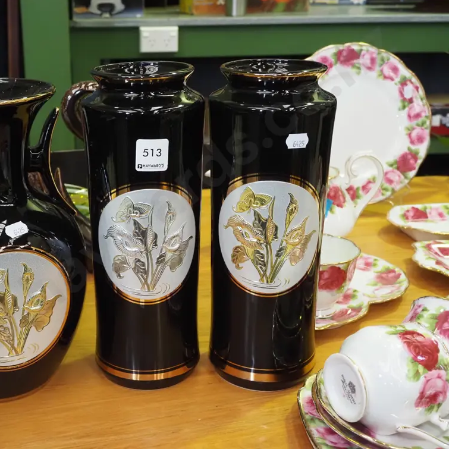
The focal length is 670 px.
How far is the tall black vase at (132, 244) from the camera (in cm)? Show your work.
Endpoints: (126, 62), (171, 385)
Physical span ≈ 31.8 cm
Span in the image = √((171 − 126)² + (385 − 62)²) = 326 px
Distance = focal length × physical span / span in the image = 670 × 31.8 / 326 = 65.4 cm
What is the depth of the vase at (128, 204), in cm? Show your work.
Endpoints: (132, 60), (132, 388)
Physical span ≈ 32.0 cm
Span in the image = 388 − 60 = 328 px
Distance = focal length × physical span / span in the image = 670 × 32.0 / 328 = 65.4 cm
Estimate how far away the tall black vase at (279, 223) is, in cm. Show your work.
Endpoints: (271, 58), (271, 390)
Physical span ≈ 32.2 cm
Span in the image = 390 − 58 = 332 px
Distance = focal length × physical span / span in the image = 670 × 32.2 / 332 = 65.0 cm
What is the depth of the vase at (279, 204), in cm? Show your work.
Endpoints: (270, 59), (270, 390)
Physical span ≈ 32.1 cm
Span in the image = 390 − 59 = 331 px
Distance = focal length × physical span / span in the image = 670 × 32.1 / 331 = 65.0 cm
